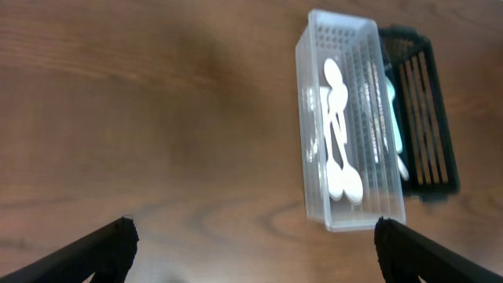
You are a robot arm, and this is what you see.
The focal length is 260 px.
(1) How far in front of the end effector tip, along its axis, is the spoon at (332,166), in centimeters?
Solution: 31.3 cm.
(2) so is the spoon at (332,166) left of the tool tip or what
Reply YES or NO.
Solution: NO.
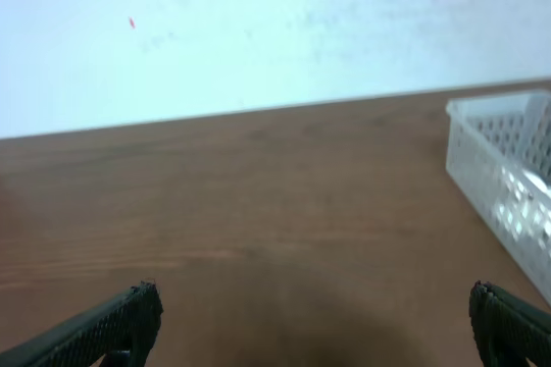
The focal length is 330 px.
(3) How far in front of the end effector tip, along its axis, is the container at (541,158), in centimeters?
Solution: 30.0 cm.
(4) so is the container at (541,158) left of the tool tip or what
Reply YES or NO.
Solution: NO.
